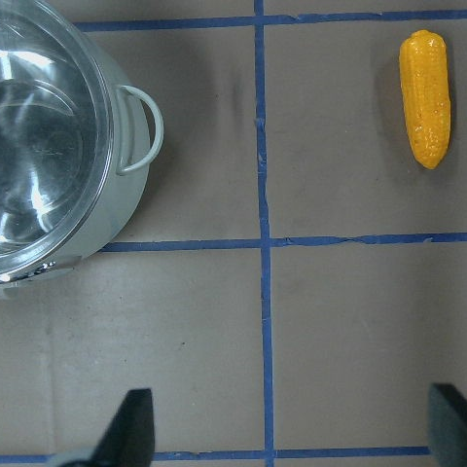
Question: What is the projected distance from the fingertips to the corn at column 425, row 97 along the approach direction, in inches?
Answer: 11.9

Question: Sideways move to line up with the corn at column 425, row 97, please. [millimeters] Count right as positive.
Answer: +157

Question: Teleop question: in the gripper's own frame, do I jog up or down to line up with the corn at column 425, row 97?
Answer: up

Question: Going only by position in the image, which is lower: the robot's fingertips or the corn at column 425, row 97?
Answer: the robot's fingertips

